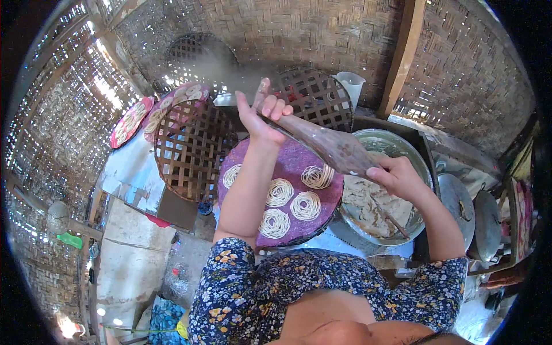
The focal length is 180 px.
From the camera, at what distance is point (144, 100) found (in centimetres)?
75.0

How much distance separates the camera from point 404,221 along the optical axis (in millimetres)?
506

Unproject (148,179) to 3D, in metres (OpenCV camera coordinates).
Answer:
(-0.463, 0.021, 0.518)

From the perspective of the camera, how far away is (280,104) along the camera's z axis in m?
0.280

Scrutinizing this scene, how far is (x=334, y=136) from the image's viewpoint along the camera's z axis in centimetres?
27.4

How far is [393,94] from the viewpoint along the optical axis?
1.768ft

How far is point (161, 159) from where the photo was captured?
1.548 feet

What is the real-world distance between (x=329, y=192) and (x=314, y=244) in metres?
0.243

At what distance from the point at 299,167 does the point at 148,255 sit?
1.378 metres

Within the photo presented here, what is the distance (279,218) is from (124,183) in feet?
2.128

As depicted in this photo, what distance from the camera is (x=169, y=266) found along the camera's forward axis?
4.156 feet

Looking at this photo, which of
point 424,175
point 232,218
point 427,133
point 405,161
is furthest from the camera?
point 427,133

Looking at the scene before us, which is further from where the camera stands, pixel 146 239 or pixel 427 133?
pixel 146 239

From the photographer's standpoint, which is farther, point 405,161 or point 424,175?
point 424,175

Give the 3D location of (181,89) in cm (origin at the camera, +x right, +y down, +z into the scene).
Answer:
(-47.5, -41.9, 71.8)

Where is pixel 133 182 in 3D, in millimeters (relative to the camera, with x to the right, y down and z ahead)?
(-554, 33, 522)

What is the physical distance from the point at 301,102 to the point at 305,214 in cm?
43.8

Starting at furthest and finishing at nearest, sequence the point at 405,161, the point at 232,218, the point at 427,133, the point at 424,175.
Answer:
the point at 427,133 → the point at 424,175 → the point at 232,218 → the point at 405,161

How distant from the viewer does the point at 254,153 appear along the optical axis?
304 mm

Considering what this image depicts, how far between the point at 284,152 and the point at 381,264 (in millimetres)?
547

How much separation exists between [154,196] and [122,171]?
298mm

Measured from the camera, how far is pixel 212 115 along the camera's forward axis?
2.162 ft

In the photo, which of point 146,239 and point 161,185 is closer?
point 161,185
